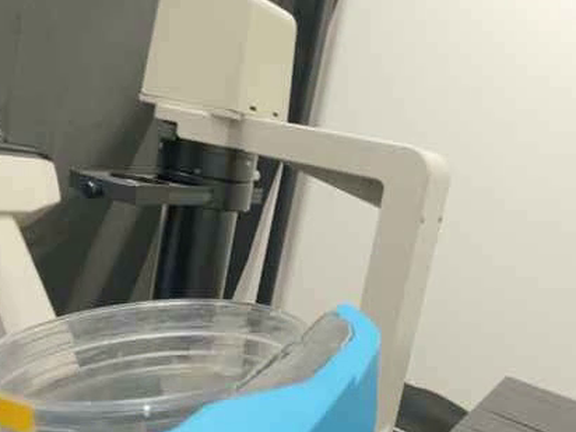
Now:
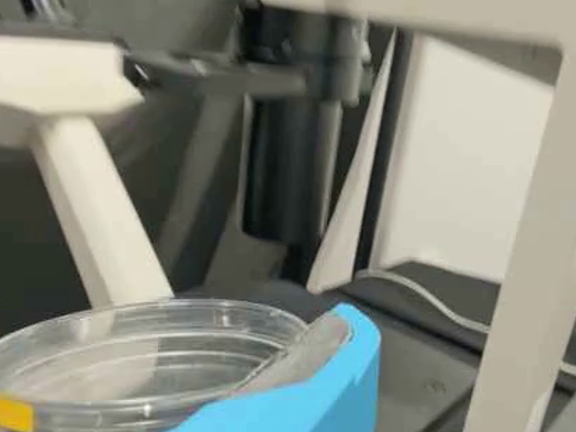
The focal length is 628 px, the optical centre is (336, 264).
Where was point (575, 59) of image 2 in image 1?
[391, 190]
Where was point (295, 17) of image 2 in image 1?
[204, 150]
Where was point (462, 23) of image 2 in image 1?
[321, 162]
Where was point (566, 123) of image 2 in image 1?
[389, 230]
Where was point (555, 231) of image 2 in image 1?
[386, 302]
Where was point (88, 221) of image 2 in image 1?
[8, 306]
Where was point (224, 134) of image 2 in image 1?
[121, 237]
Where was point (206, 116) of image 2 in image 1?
[104, 220]
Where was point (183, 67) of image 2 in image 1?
[121, 183]
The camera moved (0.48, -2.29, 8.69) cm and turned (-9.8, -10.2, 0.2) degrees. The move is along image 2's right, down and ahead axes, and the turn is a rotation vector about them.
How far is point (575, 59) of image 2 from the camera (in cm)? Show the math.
Match in image 1: (391, 190)
Lens distortion: small
Corrected for the turn = (391, 190) rotated by (9.8, 10.2, -0.2) degrees = (511, 73)
Parallax in x = 511 − 575 = -64 px
Pixels from centre = 511 − 336 = 175 px
Depth = (focal length × move right − pixels from centre × move ahead) / parallax = (628 × 0.48 − 175 × 8.69) / (-64) = (301.44 − 1520.75) / (-64) = -1219.31 / (-64) = 19.1 cm
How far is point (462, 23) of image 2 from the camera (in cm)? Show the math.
Match in image 1: (321, 162)
Lens distortion: small
Corrected for the turn = (321, 162) rotated by (9.8, 10.2, -0.2) degrees = (435, 45)
Parallax in x = 435 − 462 = -27 px
Pixels from centre = 435 − 336 = 99 px
Depth = (focal length × move right − pixels from centre × move ahead) / parallax = (628 × 0.48 − 99 × 8.69) / (-27) = (301.44 − 860.31) / (-27) = -558.87 / (-27) = 20.7 cm
